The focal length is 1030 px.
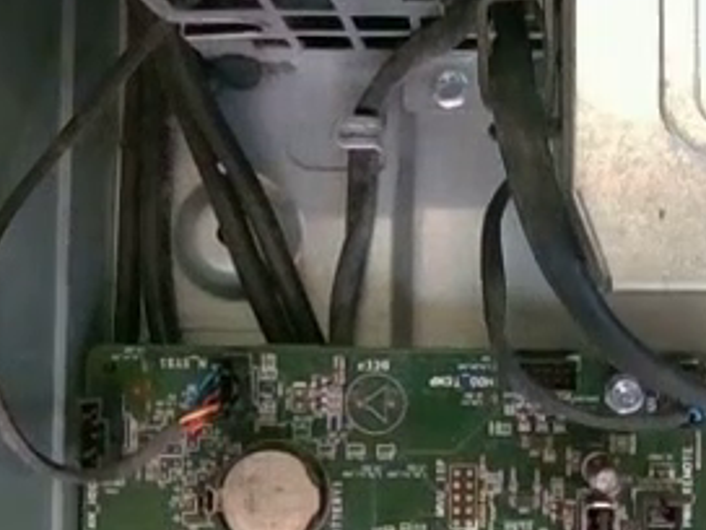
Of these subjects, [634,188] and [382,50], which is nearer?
[634,188]

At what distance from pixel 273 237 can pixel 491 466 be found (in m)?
0.07

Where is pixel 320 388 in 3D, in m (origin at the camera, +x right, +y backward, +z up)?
(-0.006, -0.212, -0.025)

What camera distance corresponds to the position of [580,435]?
0.20 metres

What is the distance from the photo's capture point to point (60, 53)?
214 mm

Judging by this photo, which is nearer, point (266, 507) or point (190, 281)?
point (266, 507)

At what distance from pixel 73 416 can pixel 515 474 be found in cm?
8.8

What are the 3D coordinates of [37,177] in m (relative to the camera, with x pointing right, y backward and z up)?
(-0.055, -0.191, 0.015)

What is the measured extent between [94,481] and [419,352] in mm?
66

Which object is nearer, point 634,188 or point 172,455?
point 634,188

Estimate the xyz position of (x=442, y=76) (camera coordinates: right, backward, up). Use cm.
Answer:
(2.0, -22.2, 4.0)

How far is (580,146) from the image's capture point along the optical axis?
126 millimetres

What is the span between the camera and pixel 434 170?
8.90 inches

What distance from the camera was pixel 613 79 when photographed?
0.414ft

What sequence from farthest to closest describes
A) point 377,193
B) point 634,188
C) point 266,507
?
point 377,193, point 266,507, point 634,188

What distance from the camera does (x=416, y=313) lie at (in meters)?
0.23

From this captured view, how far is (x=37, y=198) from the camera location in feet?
0.67

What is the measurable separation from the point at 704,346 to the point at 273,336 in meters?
0.09

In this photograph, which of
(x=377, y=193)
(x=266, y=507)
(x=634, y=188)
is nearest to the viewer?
(x=634, y=188)

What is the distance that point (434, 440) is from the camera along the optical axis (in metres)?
0.21

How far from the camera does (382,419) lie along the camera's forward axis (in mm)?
210

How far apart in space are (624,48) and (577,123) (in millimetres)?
11
